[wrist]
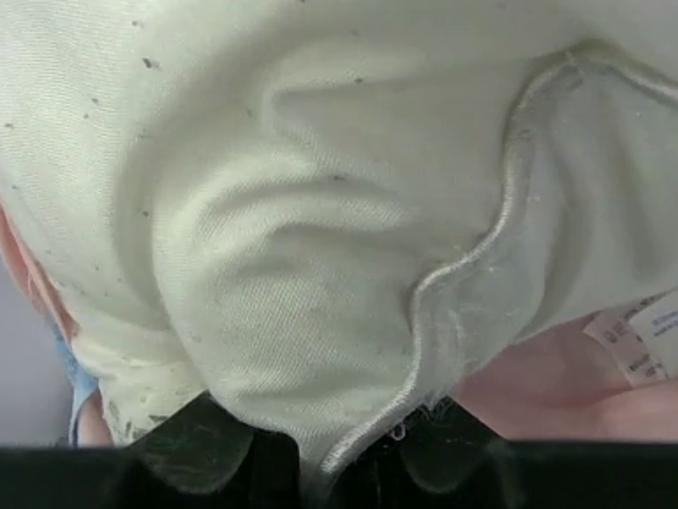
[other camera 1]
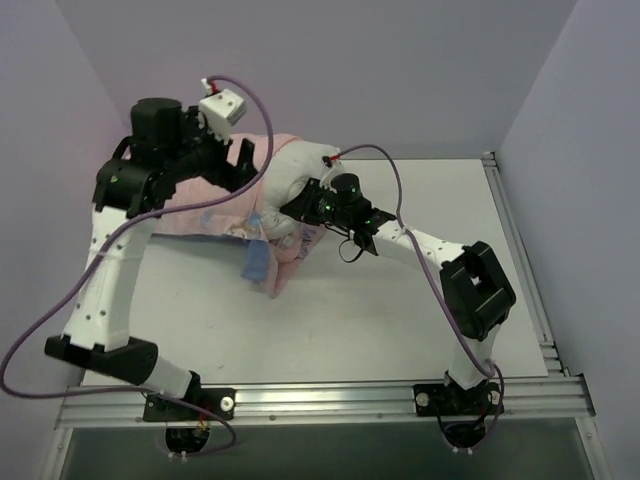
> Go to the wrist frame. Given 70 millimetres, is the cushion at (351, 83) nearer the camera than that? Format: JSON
{"value": false}
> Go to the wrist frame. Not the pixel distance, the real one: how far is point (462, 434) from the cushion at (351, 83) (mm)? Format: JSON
{"value_mm": 50}
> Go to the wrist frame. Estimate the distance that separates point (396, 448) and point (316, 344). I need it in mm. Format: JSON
{"value_mm": 23}
